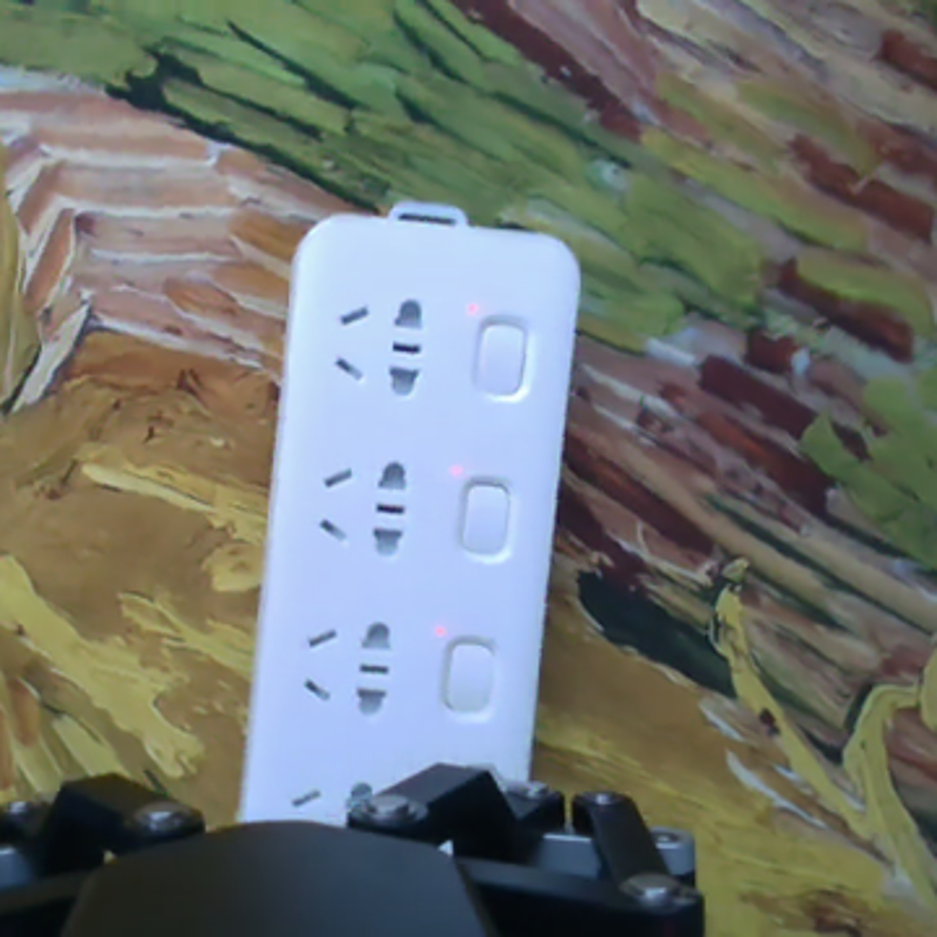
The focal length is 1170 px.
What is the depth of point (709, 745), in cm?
33.9
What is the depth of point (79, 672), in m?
0.326
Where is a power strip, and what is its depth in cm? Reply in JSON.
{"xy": [435, 300], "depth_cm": 29.9}
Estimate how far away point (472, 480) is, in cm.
30.2
